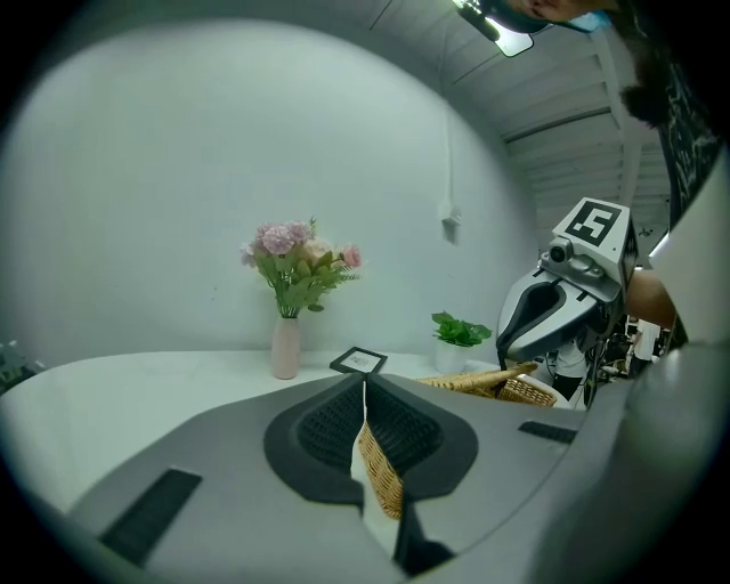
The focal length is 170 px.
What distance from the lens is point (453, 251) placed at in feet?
2.491

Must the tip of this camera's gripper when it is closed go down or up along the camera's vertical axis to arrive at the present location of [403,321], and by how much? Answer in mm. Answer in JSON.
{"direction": "down", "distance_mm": 64}

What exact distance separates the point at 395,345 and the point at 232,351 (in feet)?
1.744

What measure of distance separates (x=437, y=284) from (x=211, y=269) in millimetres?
798

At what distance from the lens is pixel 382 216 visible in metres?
0.573

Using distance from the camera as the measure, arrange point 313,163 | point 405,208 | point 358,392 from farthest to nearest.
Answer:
point 405,208, point 313,163, point 358,392

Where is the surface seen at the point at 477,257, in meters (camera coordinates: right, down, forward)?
(0.629, -0.187, 0.865)

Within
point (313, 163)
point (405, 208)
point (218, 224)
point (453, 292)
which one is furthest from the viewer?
point (453, 292)

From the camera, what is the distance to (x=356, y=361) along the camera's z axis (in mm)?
464

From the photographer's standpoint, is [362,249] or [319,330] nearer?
[319,330]

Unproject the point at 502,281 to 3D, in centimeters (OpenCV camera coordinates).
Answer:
(98.7, -6.6, 105.5)

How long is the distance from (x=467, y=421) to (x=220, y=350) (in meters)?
0.553

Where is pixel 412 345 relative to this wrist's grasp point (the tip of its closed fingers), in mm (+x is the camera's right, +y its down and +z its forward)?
(183, 171, 565)

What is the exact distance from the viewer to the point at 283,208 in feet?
1.411

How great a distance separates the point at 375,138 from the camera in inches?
21.15

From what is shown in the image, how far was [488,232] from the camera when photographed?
0.927m

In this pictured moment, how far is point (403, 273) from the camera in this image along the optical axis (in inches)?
24.76

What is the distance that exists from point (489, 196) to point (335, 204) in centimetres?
109.9

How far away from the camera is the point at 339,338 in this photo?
1.744 ft

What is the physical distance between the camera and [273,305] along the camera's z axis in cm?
43.8

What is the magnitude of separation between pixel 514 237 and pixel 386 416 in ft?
5.758

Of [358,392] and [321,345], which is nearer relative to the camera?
[358,392]

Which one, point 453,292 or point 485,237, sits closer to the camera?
point 453,292

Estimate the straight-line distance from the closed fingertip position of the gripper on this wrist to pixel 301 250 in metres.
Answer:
0.247

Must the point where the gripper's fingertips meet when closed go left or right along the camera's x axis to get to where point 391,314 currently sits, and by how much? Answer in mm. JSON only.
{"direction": "right", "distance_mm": 87}

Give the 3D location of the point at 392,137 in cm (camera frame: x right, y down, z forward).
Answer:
(11.3, -63.2, 57.0)

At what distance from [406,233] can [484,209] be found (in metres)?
0.709
